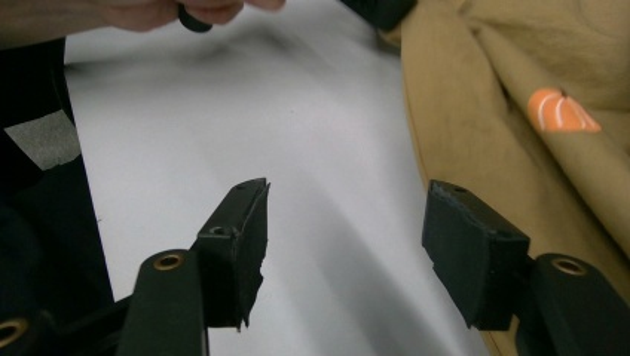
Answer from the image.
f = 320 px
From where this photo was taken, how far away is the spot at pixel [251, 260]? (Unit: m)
0.081 m
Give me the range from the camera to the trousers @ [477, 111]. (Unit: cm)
15.0 cm
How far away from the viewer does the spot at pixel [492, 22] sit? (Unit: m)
0.178 m
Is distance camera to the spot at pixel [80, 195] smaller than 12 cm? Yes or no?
no
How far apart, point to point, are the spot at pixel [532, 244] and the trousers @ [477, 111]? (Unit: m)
0.069 m
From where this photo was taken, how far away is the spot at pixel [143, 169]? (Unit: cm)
20.3 cm
